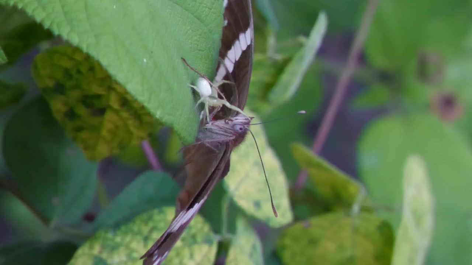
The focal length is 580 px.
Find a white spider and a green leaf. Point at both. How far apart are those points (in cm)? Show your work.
White spider: pixel (212, 96), depth: about 10.4 cm
Green leaf: pixel (90, 102), depth: about 9.6 cm
Difference across the image: about 2.0 cm
Depth difference = 10.4 - 9.6 = 0.8 cm
Distance = sqrt(difference across the image^2 + depth difference^2) = sqrt(2.0^2 + 0.8^2) = 2.2 cm
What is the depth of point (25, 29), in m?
0.099
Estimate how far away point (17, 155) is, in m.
0.110
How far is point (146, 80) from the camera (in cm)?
7.7
